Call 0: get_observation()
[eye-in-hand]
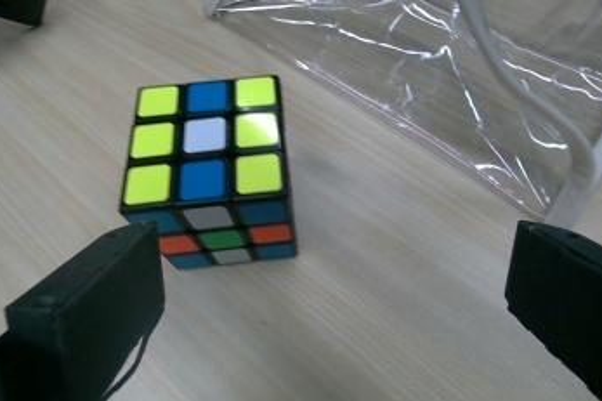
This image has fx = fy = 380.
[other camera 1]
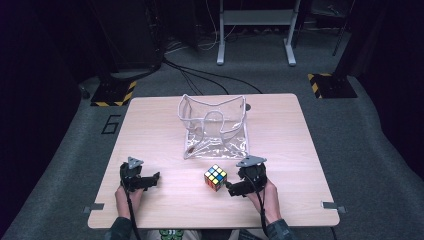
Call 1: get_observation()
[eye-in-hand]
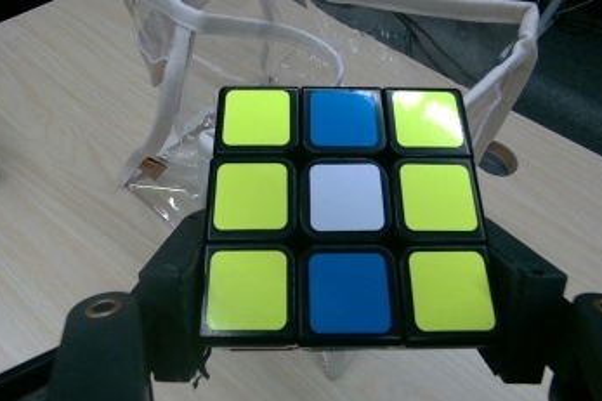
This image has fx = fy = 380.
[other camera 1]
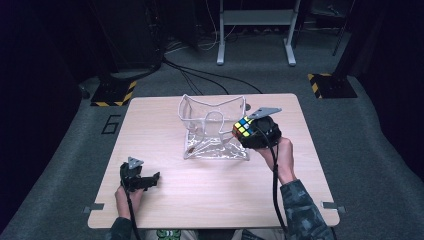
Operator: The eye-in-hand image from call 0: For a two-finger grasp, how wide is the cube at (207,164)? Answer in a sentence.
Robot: Edge to edge, the cube at (207,164) spans 5.5 centimetres.
